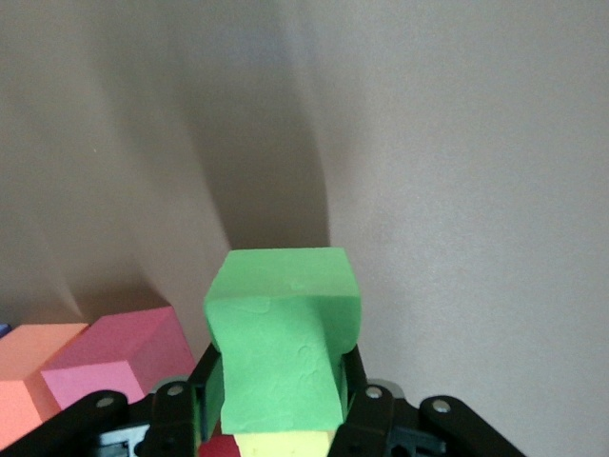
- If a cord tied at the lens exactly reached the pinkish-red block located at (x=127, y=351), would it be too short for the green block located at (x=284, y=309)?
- No.
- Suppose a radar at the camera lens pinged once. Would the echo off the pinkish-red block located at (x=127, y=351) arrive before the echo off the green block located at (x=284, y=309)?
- No.
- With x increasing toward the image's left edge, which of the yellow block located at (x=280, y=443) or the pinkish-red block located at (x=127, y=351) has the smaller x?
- The yellow block.
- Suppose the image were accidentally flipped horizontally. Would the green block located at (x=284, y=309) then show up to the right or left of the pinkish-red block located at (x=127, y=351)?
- Left.
